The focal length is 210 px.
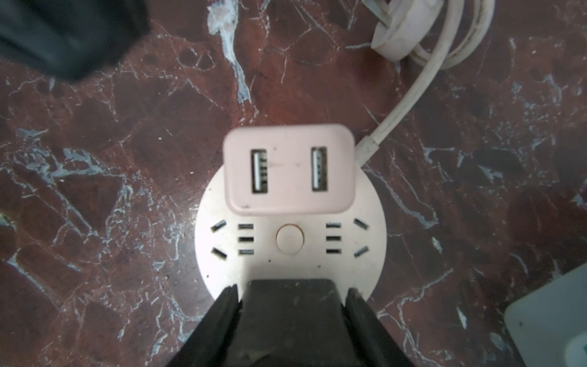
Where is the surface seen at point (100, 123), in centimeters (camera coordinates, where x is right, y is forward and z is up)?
(-12.9, 14.1, 3.7)

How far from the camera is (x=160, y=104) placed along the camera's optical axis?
0.461 feet

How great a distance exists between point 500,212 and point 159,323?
24.3 centimetres

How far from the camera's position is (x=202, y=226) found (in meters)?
0.11

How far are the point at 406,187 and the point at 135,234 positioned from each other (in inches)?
7.37

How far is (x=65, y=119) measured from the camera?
0.465ft

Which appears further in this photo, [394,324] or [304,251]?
[394,324]

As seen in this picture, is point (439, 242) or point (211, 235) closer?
point (211, 235)

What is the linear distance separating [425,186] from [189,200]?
0.526 feet

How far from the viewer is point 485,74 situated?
0.450 ft

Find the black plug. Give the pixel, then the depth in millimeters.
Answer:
[290,317], 78 millimeters

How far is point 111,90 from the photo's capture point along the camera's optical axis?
141 millimetres

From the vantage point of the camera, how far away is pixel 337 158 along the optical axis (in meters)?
0.06

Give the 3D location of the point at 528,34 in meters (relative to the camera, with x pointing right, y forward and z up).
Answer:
(0.160, 0.136, 0.091)

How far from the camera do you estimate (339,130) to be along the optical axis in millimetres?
62

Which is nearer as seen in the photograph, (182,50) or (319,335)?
(319,335)

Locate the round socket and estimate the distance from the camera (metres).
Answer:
(286, 267), 0.108 metres

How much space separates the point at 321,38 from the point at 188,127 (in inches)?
4.16

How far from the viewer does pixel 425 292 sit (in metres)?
0.14
